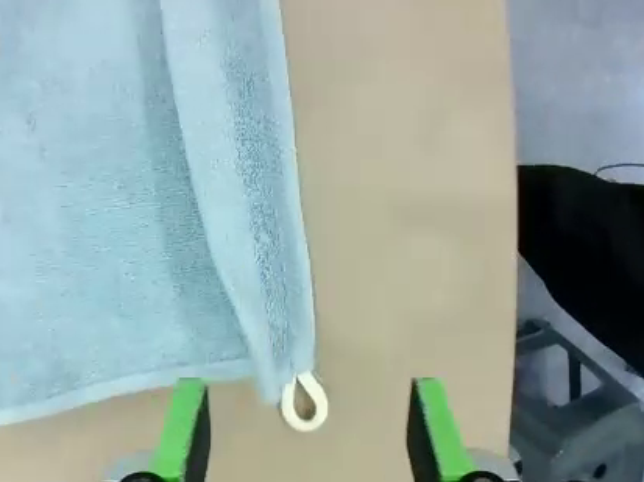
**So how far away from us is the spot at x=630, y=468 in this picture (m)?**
0.98 m

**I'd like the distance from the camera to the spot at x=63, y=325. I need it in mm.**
221 mm

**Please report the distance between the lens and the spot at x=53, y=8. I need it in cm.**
20 cm

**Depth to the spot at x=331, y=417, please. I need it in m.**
0.26 m

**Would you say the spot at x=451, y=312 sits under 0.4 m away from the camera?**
yes

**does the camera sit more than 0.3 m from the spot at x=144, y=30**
no

